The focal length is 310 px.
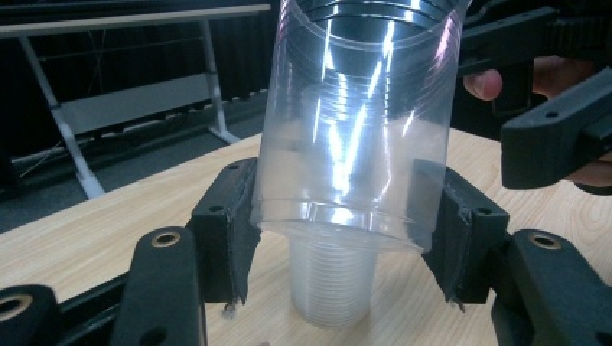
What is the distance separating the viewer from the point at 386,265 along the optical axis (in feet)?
1.020

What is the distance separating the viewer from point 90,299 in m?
0.062

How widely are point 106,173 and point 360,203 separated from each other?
1.822 m

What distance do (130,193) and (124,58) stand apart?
159.5 cm

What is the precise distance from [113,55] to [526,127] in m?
1.980

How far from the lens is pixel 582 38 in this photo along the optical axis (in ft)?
0.448

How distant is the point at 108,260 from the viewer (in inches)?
12.61

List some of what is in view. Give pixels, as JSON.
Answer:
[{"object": "clear plastic cup", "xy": [354, 130]}]

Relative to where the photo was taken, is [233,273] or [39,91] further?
[39,91]

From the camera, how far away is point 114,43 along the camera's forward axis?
1.603 meters

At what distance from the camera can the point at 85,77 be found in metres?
1.576

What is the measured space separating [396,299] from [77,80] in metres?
1.864

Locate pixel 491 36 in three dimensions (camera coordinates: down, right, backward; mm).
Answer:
(-63, 85, -143)

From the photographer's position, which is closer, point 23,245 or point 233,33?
point 23,245

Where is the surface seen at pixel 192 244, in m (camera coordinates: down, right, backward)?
(0.016, -0.025, -0.069)

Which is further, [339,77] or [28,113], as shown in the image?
[28,113]

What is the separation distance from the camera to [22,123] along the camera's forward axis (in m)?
1.535

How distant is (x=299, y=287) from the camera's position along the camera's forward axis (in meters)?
0.247
